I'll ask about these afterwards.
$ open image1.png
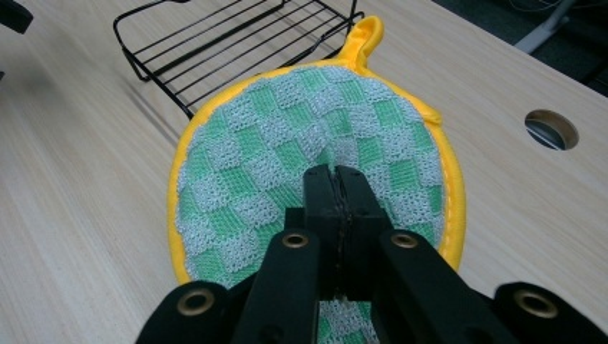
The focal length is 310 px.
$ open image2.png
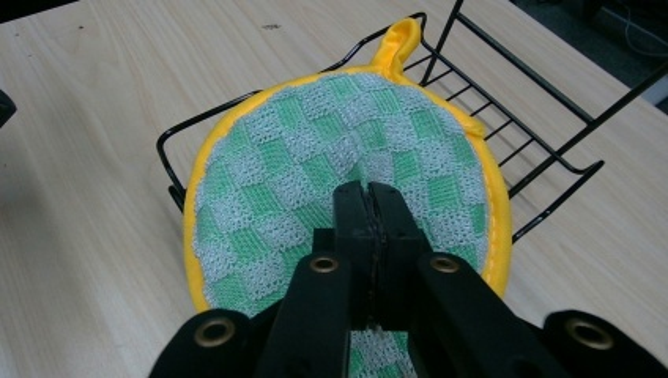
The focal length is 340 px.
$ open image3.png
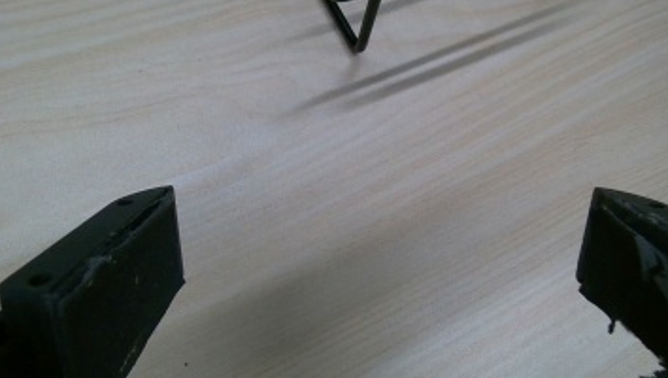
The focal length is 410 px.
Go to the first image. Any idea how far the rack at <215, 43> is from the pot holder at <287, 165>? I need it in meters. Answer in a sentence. It comes to 0.28 metres.
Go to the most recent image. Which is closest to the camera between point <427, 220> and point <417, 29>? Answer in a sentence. The nearer one is point <427, 220>.
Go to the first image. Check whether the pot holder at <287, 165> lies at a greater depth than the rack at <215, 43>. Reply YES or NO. NO.
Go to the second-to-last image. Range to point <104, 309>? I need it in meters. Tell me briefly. Roughly 0.18 metres.
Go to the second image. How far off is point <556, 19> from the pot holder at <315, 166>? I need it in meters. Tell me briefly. approx 1.63 metres
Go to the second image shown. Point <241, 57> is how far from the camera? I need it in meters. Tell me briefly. Roughly 0.27 metres from the viewpoint.
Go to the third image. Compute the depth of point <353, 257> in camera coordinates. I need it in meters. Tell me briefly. Estimated at 0.14 metres.
